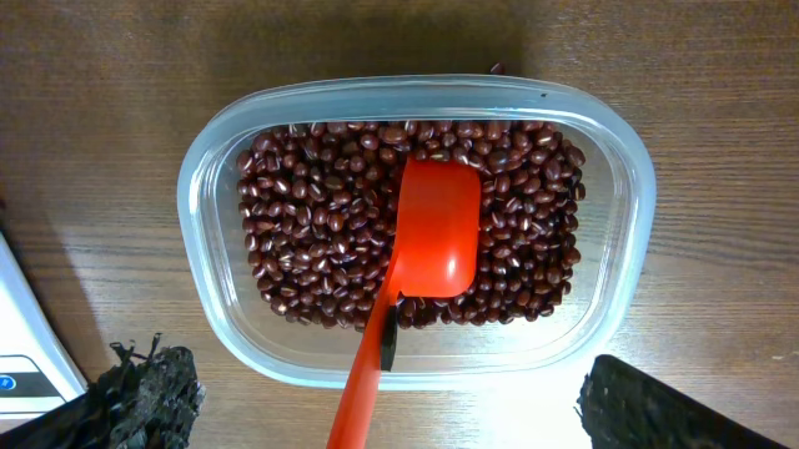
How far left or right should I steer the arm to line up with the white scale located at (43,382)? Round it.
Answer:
22 centimeters left
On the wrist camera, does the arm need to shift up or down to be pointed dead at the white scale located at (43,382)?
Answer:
down
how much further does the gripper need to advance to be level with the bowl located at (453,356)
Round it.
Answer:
roughly 6 centimeters
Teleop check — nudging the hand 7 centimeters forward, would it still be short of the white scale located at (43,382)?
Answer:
yes
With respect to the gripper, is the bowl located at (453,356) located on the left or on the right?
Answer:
right
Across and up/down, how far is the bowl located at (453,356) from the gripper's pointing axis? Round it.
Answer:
2 centimeters right / 5 centimeters down
